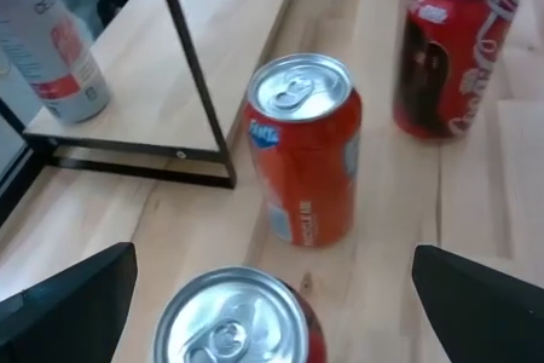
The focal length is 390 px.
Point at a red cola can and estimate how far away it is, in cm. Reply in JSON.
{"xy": [453, 45], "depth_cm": 24.6}
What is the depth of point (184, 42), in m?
0.216
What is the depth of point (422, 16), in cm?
24.7
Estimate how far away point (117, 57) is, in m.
0.401
